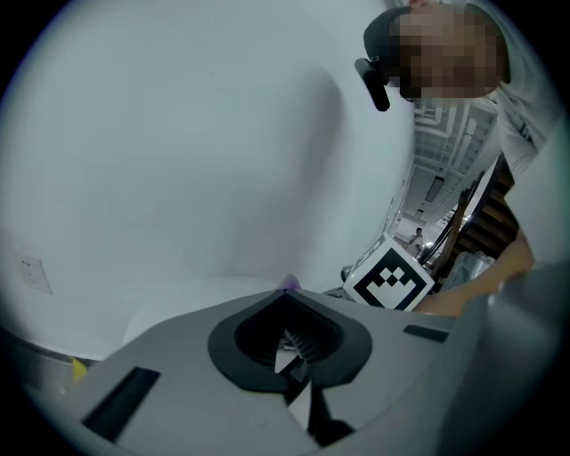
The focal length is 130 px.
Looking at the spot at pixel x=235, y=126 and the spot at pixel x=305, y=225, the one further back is the spot at pixel x=305, y=225.
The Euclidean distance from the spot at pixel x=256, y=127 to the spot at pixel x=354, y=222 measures 60.3 centimeters.
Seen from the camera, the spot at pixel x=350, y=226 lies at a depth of 60.8 centimeters.
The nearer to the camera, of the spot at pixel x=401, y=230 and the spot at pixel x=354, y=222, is the spot at pixel x=354, y=222.
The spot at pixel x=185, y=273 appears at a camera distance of 20.9 centimeters.
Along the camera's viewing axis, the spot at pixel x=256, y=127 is 18.4 centimeters out.
